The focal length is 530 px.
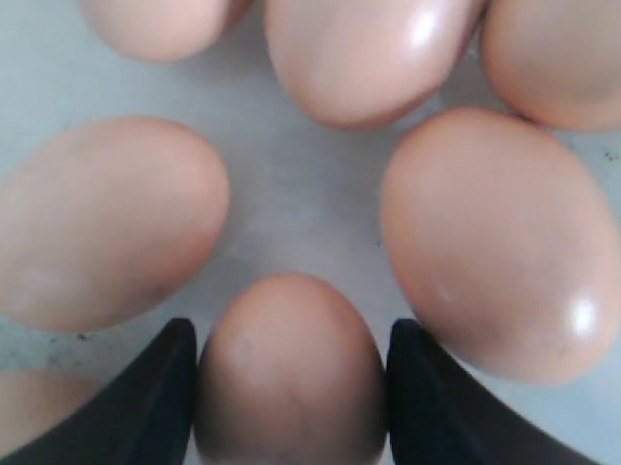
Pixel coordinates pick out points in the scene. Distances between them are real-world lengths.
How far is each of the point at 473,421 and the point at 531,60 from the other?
0.199ft

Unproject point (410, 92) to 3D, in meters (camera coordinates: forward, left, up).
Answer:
(0.101, -0.019, 0.027)

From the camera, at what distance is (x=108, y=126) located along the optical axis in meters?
0.11

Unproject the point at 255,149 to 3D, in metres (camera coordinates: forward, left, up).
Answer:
(0.139, 0.014, 0.022)

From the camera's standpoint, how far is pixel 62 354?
14.9 centimetres

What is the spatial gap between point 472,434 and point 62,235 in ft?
0.26

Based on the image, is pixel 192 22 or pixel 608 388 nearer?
pixel 192 22

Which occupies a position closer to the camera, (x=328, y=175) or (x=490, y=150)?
(x=490, y=150)

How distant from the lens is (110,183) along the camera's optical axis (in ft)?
0.34

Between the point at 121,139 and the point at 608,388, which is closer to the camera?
the point at 121,139

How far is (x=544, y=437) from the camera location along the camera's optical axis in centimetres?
7.7

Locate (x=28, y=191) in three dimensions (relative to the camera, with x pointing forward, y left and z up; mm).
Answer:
(102, 55, 8)

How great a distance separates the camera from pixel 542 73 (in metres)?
0.09

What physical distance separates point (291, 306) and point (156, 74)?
0.08m

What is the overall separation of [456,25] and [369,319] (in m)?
0.08

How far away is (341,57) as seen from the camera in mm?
94

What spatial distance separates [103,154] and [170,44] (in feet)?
0.08

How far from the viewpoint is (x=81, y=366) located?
0.488 feet

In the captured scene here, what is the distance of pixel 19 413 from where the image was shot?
10.9 cm

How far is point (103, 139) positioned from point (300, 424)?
68mm

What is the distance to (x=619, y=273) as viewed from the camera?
96 mm
